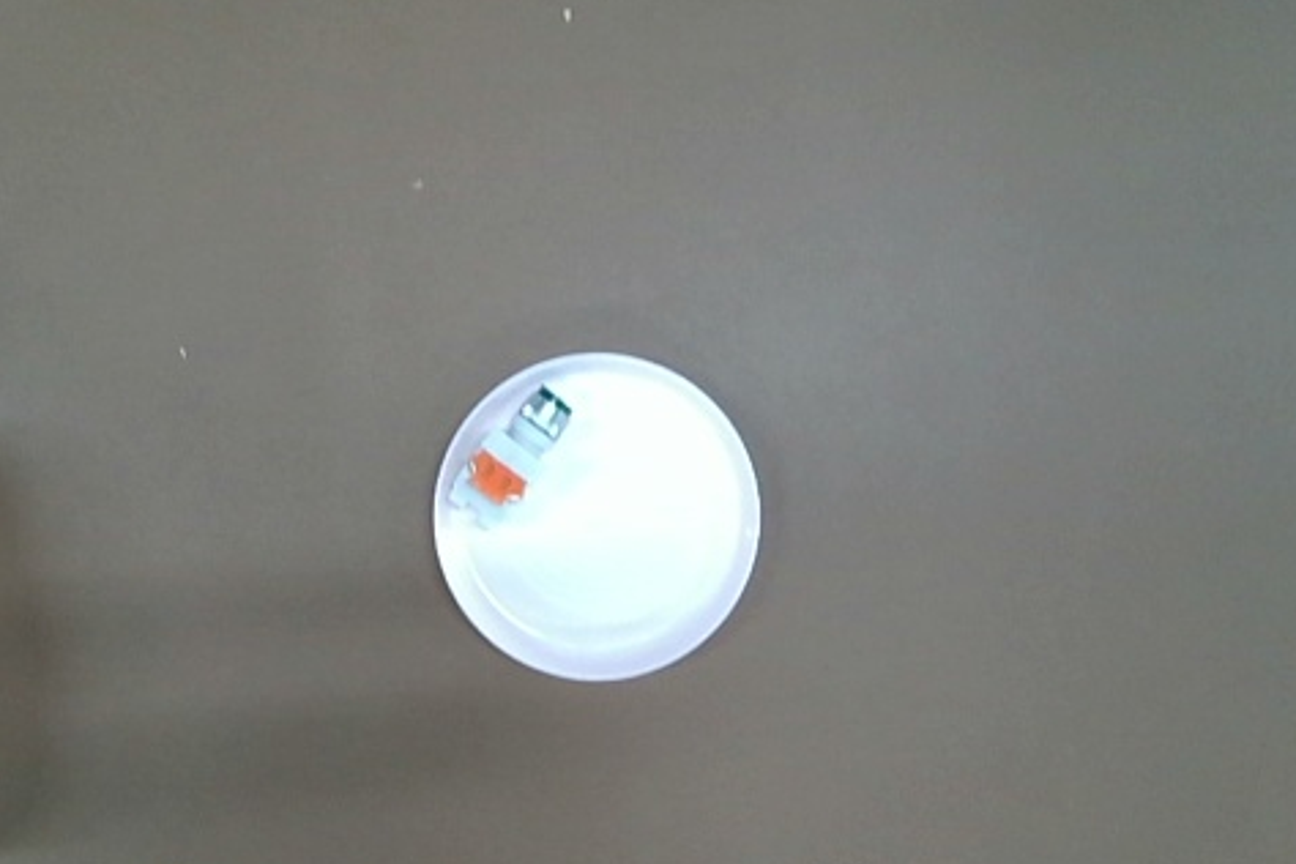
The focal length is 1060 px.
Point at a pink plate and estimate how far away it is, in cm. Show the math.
Location: (635, 575)
Endpoints: (433, 518), (761, 518)
Apparent size = 761 - 433 = 328 px
Actual size: about 18.7 cm
Depth = focal length * actual size / apparent size = 1060 * 18.7 / 328 = 60.4 cm
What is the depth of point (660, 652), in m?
0.61
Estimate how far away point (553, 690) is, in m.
0.62
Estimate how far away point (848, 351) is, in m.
0.61
